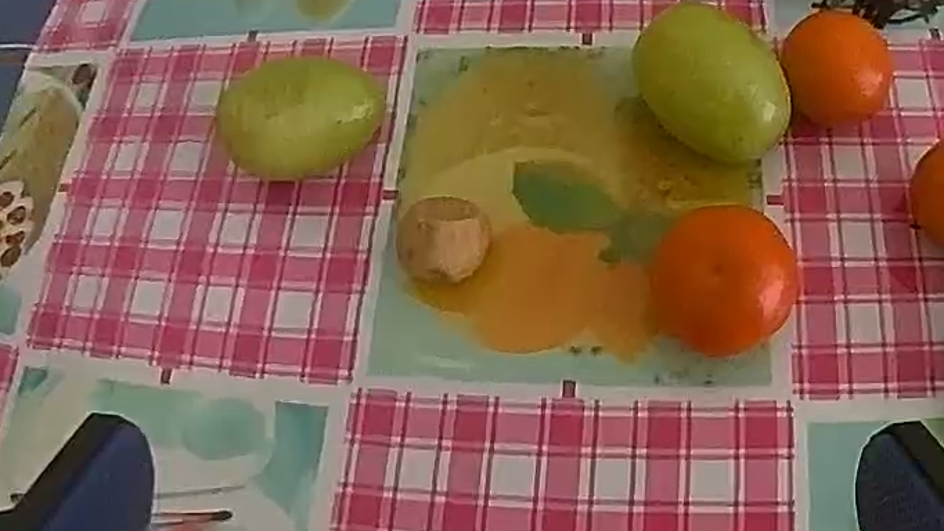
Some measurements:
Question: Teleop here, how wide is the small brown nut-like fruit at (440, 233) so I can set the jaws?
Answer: 2.6 cm

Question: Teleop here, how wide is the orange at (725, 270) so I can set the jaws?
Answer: 3.9 cm

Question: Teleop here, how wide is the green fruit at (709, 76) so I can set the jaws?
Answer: 5.0 cm

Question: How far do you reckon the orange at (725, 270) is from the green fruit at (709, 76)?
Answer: 5.8 cm

